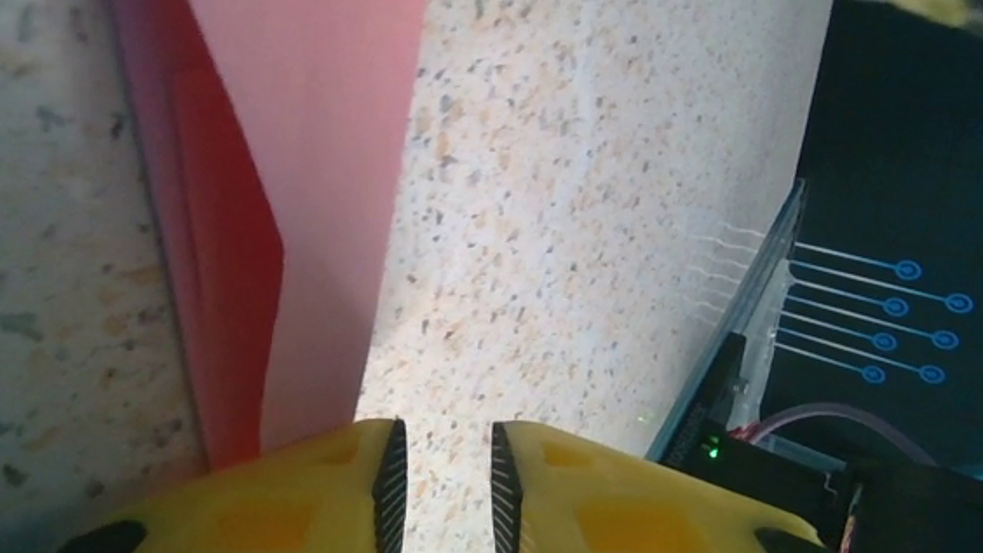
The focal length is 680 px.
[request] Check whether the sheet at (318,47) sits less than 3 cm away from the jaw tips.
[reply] nope
